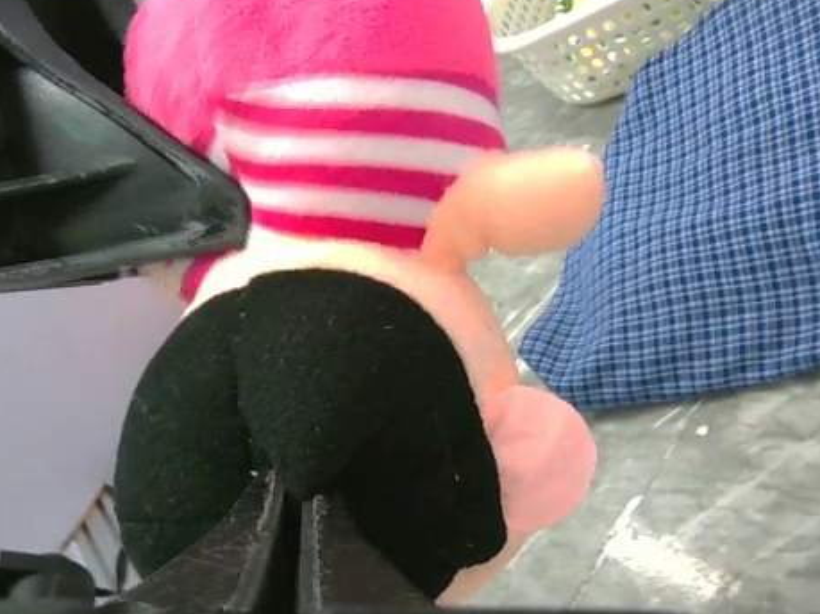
Q: Okay so which is closer to the fingers, the blue cloth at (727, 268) or the pink-hatted doll? Answer in a sentence.
A: Comparing the blue cloth with the pink-hatted doll, the fingertips are nearer to the pink-hatted doll.
